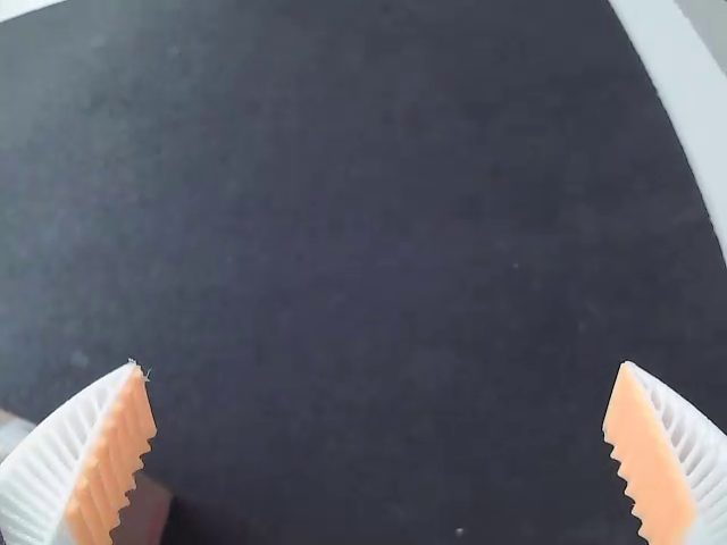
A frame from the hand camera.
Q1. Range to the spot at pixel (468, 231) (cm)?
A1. 48.0 centimeters

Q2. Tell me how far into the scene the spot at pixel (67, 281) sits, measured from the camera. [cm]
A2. 47.7 centimeters

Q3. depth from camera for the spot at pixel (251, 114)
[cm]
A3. 57.1 centimeters

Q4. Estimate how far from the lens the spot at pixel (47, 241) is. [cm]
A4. 50.4 centimeters

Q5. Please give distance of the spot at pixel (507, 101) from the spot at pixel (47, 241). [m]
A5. 0.452 meters

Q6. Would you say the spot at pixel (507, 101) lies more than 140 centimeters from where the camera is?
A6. no

